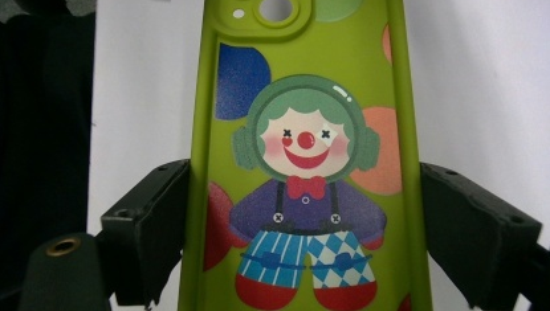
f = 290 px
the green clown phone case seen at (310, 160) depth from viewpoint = 0.082 m
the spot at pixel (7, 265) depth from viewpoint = 0.206 m
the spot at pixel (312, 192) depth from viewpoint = 0.080 m
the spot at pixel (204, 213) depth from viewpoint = 0.079 m
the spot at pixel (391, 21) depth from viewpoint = 0.092 m
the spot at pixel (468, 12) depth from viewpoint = 0.199 m
